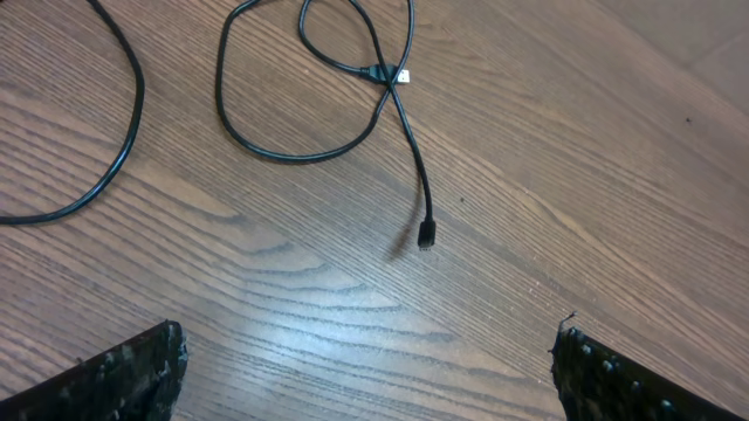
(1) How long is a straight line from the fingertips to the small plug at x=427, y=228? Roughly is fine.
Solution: 19 centimetres
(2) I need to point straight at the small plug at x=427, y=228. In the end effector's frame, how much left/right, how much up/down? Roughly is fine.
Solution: 4 centimetres to the right; 6 centimetres down
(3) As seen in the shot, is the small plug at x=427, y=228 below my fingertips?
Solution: no
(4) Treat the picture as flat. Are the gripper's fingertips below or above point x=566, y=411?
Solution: above
